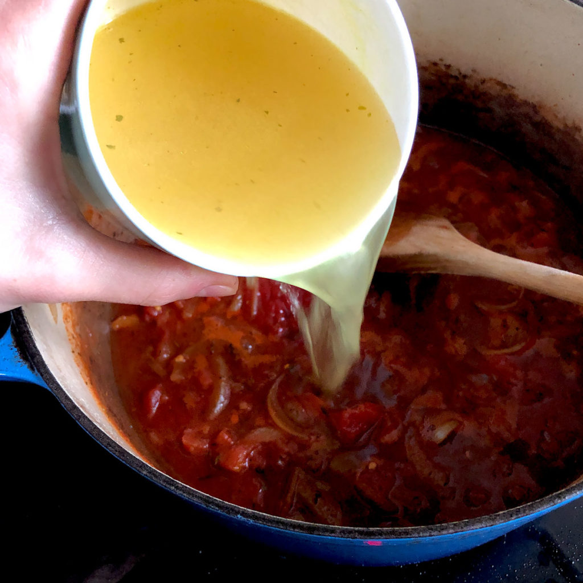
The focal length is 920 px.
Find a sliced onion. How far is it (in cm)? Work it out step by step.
Pixel: (220, 390)
Opposite edges: (215, 418), (224, 360)
Size in the image = √((224 − 215)² + (418 − 360)²) = 59 px
Real size ≈ 2.6 cm
Distance = focal length × real size / size in the image = 920 × 2.6 / 59 = 40.5 cm
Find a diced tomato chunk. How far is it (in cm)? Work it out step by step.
Pixel: (356, 421)
Opposite edges: (336, 431), (382, 407)
Size in the image = √((382 − 336)² + (431 − 407)²) = 52 px
Real size ≈ 2.2 cm
Distance = focal length × real size / size in the image = 920 × 2.2 / 52 = 38.9 cm
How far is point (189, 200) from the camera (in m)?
0.282
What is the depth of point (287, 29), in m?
0.300
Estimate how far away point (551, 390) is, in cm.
40.1
